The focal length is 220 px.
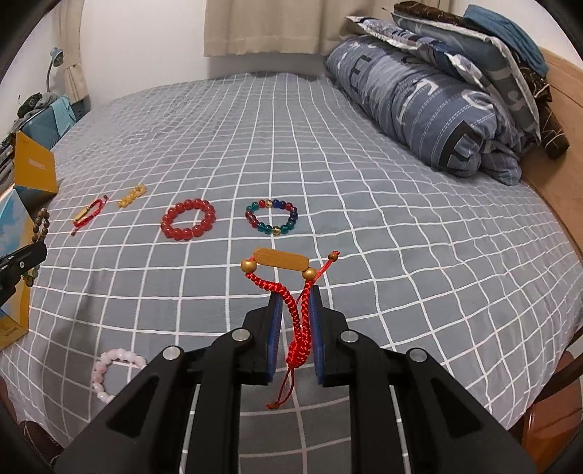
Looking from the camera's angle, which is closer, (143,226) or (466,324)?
(466,324)

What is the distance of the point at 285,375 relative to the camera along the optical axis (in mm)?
157

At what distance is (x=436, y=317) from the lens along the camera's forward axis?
7.50 inches

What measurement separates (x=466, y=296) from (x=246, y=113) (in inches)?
28.38

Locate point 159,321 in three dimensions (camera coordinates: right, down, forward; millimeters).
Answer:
(-133, 81, 174)

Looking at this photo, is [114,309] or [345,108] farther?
[345,108]

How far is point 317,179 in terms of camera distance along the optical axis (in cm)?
34.8

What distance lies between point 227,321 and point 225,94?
2.905 feet

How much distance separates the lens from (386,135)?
0.580 metres

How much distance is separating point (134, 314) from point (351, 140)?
1.787 ft

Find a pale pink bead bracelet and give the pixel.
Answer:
(109, 368)

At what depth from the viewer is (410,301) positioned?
0.677 ft

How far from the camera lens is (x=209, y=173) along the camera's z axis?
354 mm

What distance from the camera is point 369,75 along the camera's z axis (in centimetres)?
54.3

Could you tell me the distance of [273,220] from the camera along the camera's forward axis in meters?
0.278

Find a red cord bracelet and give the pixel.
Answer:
(282, 269)

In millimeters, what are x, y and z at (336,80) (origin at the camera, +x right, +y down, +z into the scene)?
(179, -717, 838)

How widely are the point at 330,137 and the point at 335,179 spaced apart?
215mm

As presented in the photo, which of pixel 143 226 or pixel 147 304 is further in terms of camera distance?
pixel 143 226
